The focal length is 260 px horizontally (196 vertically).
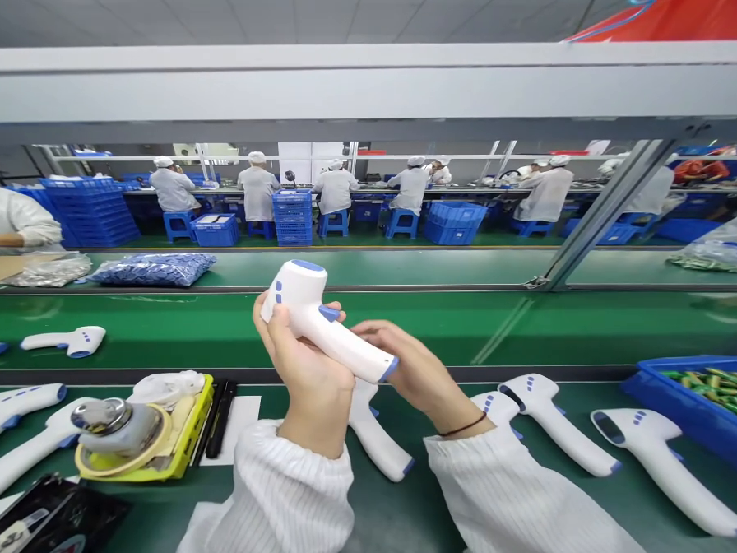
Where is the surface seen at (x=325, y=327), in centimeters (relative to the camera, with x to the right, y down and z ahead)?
(-3.7, 5.8, 21.4)

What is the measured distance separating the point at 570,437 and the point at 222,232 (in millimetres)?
3506

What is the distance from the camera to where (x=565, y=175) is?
181.66 inches

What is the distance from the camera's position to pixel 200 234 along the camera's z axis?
3107 mm

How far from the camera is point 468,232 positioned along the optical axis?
12.786 feet

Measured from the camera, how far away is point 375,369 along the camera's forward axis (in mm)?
211

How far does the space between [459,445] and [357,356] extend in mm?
147

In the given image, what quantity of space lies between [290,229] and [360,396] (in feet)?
10.027

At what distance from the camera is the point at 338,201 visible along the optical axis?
10.688 feet

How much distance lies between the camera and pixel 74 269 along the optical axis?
699mm

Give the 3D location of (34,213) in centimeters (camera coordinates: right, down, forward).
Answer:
(-146.6, -38.4, 82.9)

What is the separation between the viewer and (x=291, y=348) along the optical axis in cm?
18.9

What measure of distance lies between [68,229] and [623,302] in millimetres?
5039

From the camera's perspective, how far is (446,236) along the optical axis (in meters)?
3.934

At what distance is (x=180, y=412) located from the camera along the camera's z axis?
270mm

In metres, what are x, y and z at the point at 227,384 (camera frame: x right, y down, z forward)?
(-0.223, 0.231, 0.359)
